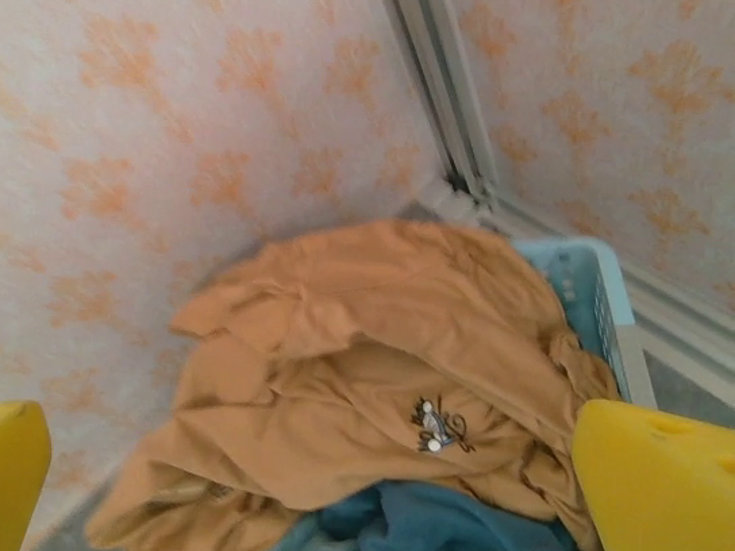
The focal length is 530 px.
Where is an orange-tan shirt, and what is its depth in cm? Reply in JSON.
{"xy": [370, 351], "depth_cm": 31.9}
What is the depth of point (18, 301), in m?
0.380
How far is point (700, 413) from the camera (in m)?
0.335
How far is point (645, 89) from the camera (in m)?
0.320
